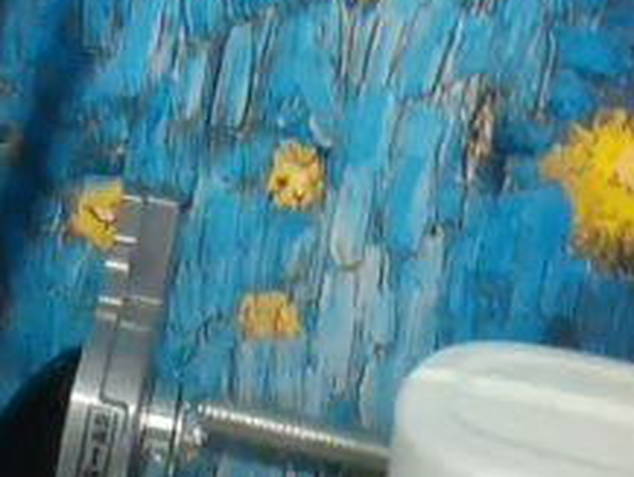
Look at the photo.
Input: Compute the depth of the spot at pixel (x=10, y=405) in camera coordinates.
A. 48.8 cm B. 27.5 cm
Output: A.
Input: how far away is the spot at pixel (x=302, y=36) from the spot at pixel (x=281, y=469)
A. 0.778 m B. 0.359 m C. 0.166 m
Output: C.
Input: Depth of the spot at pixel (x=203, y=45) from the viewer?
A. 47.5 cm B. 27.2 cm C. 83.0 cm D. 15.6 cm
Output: A.
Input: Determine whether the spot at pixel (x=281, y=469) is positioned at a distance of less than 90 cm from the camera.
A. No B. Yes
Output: B.
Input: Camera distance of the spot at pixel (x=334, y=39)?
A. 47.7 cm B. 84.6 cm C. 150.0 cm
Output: A.
